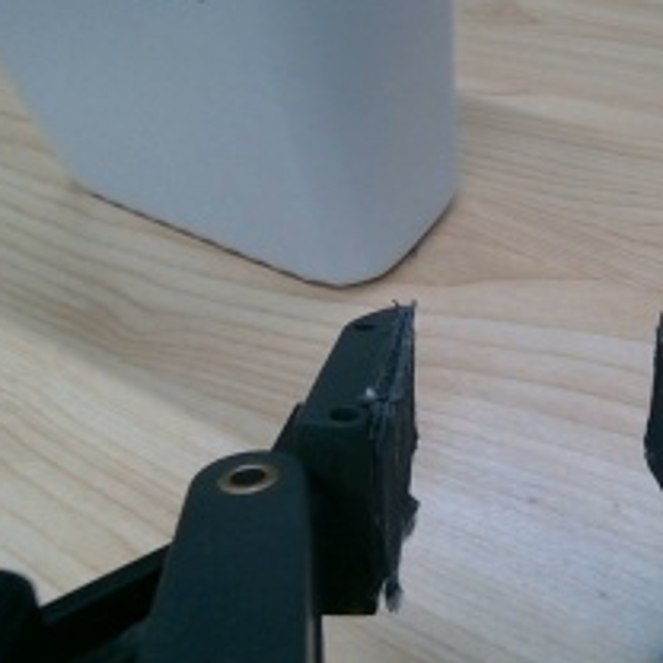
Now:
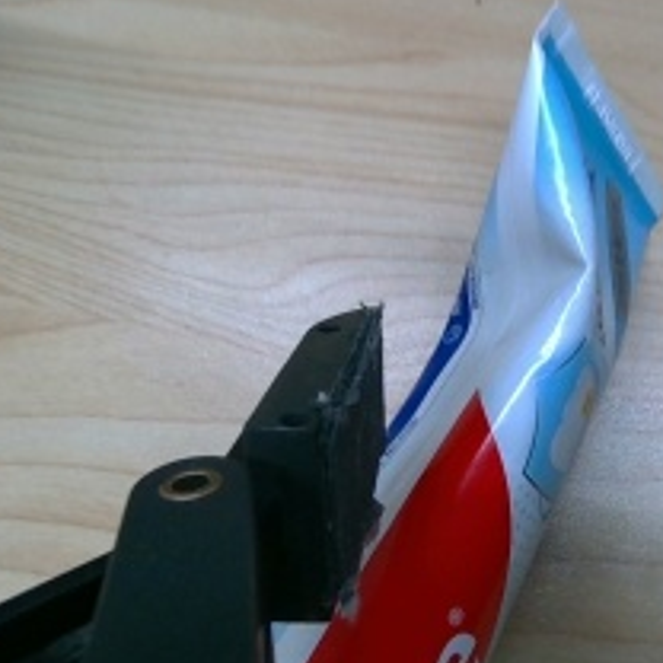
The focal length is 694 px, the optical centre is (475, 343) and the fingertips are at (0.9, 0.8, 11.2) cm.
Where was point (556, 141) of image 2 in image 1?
out of view
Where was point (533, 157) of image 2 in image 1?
out of view
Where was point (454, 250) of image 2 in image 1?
out of view
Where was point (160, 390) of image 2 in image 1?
[643, 324]
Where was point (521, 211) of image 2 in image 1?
out of view
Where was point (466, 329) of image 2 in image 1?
out of view
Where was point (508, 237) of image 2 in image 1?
out of view
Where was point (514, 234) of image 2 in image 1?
out of view
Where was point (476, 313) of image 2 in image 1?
out of view
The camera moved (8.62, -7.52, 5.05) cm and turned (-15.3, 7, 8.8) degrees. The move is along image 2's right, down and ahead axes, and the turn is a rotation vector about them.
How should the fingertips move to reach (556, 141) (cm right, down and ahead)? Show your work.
In image 1: out of view, so can't triangulate
Depth ≈ 11.8 cm
Right of the camera = (x - centre x) · depth / focal length = (556 - 475) · 11.8 / 694 = 1.4 cm
Down from the camera = (y - centre y) · depth / focal length = (141 - 343) · 11.8 / 694 = -3.4 cm
Offset = (right, down, depth) - fingertips = (1.4, -3.4, 11.8) - (0.9, 0.8, 11.2) = (0.5, -4.2, 0.6) cm
Is that point where the fingertips would close? no
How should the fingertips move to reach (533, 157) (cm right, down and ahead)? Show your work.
In image 1: out of view, so can't triangulate
Depth ≈ 11.8 cm
Right of the camera = (x - centre x) · depth / focal length = (533 - 475) · 11.8 / 694 = 1.0 cm
Down from the camera = (y - centre y) · depth / focal length = (157 - 343) · 11.8 / 694 = -3.2 cm
Offset = (right, down, depth) - fingertips = (1.0, -3.2, 11.8) - (0.9, 0.8, 11.2) = (0.1, -4.0, 0.6) cm
Is that point where the fingertips would close? no
